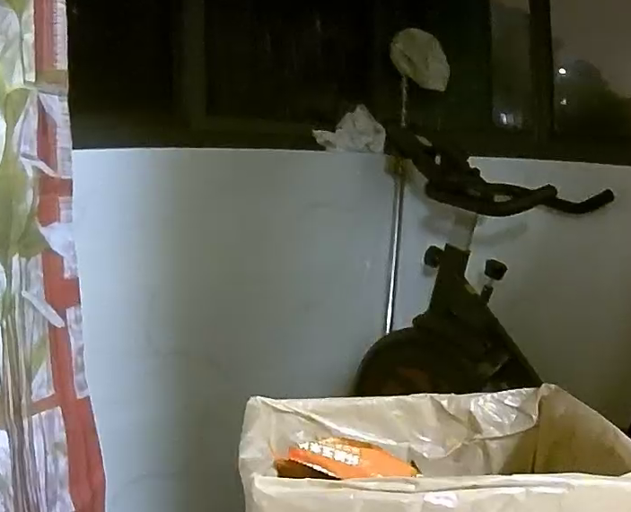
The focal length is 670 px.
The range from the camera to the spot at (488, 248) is 1.776 m.
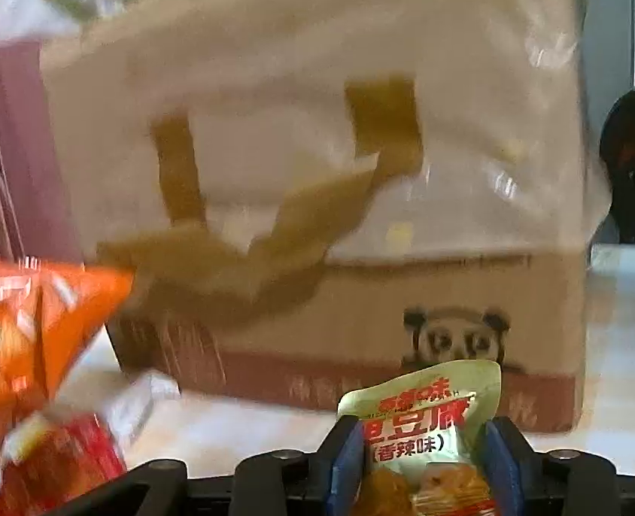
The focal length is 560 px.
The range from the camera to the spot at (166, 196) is 0.276 m.
